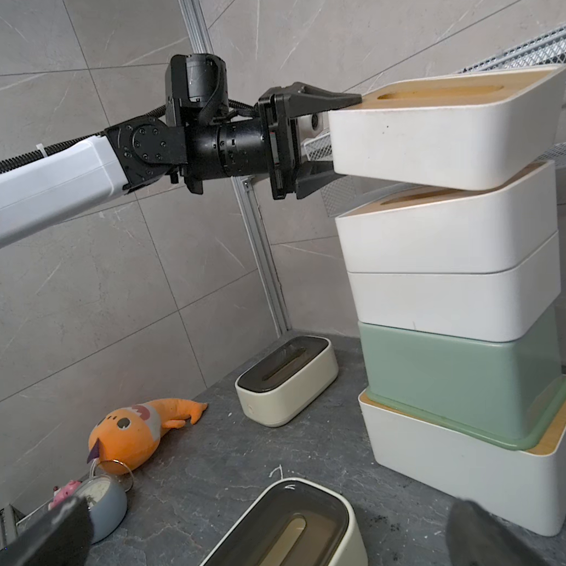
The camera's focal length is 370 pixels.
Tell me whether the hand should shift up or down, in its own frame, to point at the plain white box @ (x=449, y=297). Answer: down
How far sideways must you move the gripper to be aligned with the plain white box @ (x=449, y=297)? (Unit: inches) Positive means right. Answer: +6.2
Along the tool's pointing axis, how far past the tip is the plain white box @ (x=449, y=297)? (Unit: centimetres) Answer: 24.0
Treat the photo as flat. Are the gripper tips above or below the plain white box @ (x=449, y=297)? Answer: below
